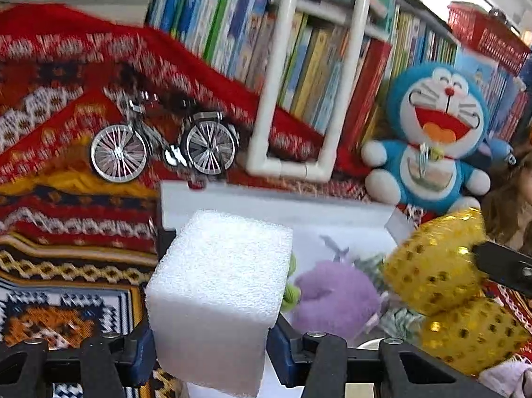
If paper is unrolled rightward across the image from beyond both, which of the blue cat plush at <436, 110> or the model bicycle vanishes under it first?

the model bicycle

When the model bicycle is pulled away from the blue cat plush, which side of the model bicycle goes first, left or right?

left

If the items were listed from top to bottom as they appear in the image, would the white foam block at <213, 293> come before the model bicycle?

no

